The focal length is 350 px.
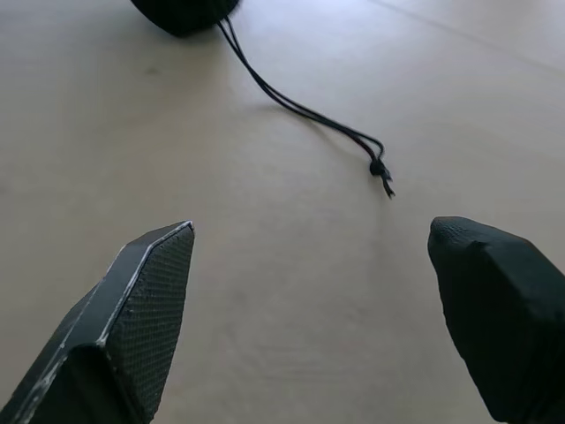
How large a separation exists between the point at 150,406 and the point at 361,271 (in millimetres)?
98

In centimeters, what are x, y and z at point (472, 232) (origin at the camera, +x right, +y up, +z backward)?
(4.5, -0.5, -8.0)

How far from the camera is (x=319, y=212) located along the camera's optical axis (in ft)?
0.535

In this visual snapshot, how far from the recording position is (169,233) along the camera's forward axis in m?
0.084

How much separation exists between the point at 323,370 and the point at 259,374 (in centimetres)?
2.2

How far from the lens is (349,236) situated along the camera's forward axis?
15.6 centimetres

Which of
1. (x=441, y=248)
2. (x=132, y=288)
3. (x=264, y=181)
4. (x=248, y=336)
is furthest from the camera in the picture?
(x=264, y=181)

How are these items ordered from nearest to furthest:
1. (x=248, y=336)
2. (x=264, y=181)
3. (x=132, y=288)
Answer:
(x=132, y=288) < (x=248, y=336) < (x=264, y=181)

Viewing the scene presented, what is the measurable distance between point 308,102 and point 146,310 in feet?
0.563

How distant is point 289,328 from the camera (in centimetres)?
12.8

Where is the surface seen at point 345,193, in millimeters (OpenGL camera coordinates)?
(33, 8, -171)

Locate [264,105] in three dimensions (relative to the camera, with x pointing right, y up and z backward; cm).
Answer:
(-0.8, 6.2, -20.7)

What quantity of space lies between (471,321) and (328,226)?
0.089 m

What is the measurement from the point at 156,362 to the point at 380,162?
14.7cm

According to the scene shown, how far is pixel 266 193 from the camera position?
0.550ft

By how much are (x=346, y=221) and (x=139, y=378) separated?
11.6 cm

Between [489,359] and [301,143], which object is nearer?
[489,359]

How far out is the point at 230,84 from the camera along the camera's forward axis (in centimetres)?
21.4

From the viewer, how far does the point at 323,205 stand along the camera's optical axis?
0.544 feet

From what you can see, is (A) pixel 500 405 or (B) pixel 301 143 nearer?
(A) pixel 500 405

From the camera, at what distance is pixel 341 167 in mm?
181

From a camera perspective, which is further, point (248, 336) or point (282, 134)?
point (282, 134)

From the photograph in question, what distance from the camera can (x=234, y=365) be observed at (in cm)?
11.6
